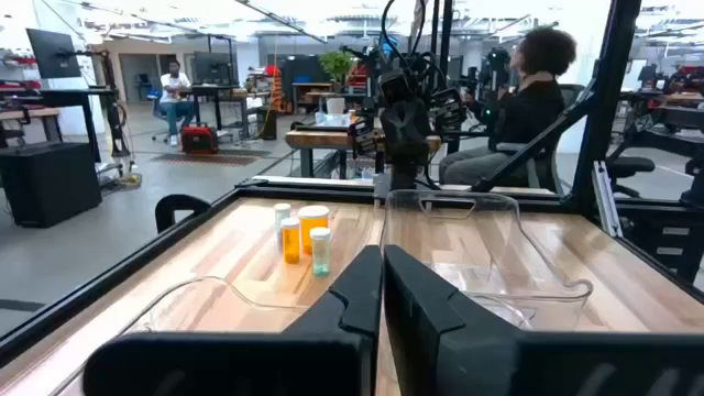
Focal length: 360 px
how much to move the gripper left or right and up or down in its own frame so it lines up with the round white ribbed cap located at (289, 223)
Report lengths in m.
left: 0.10, then down: 0.15
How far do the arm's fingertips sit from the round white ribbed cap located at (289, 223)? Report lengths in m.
0.41
